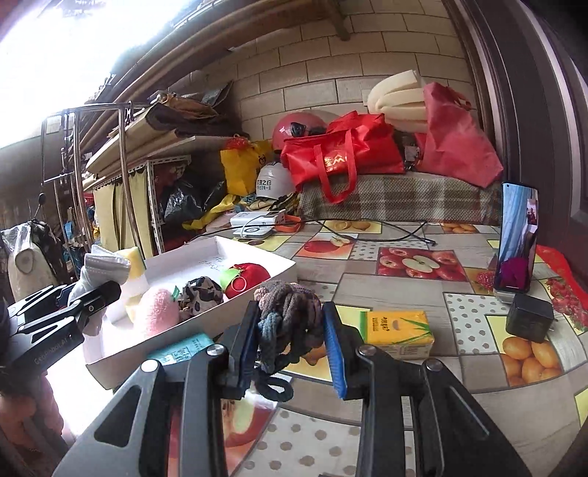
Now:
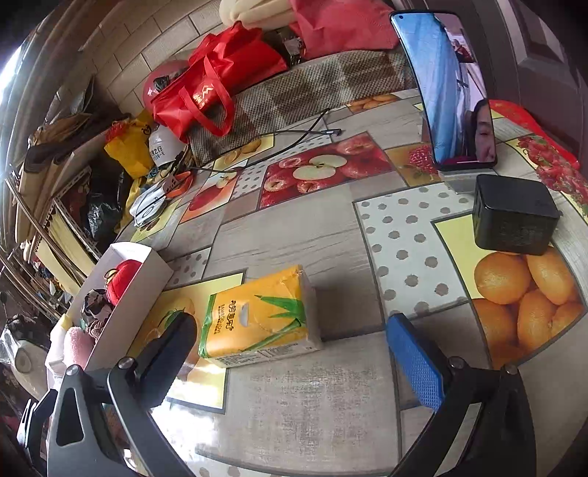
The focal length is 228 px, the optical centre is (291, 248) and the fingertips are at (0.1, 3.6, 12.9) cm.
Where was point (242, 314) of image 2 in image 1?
[393, 324]
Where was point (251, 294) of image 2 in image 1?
[398, 317]
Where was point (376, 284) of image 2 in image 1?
[453, 335]
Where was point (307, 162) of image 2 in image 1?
[411, 257]
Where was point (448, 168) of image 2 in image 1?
[499, 288]
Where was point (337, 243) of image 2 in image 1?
[432, 310]
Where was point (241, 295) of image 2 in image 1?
[389, 316]
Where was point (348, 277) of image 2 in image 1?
[439, 329]
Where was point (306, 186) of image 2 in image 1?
[412, 272]
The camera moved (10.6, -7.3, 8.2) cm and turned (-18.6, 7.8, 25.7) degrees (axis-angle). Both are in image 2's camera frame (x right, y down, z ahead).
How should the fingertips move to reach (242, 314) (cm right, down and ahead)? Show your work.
In image 1: (393, 324)
Lens distortion: too large to triangulate
Depth by eye ≈ 12.8 cm
Right of the camera ≈ -2.9 cm
Down from the camera ≈ 3.8 cm
Offset = (right, down, depth) - fingertips = (-2.9, 3.8, 12.8) - (0.1, 3.6, 12.9) = (-3.0, 0.2, -0.1) cm
Between the fingers? maybe
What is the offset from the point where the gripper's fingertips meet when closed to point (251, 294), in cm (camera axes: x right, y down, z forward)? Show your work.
In image 1: (398, 317)
Lens distortion: too large to triangulate
Depth by eye ≈ 13.6 cm
Right of the camera = (x - centre x) * depth / focal length = (251 - 291) * 13.6 / 228 = -2.4 cm
Down from the camera = (y - centre y) * depth / focal length = (294 - 248) * 13.6 / 228 = 2.7 cm
Offset = (right, down, depth) - fingertips = (-2.4, 2.7, 13.6) - (0.1, 3.6, 12.9) = (-2.5, -0.9, 0.7) cm
Between the fingers? maybe
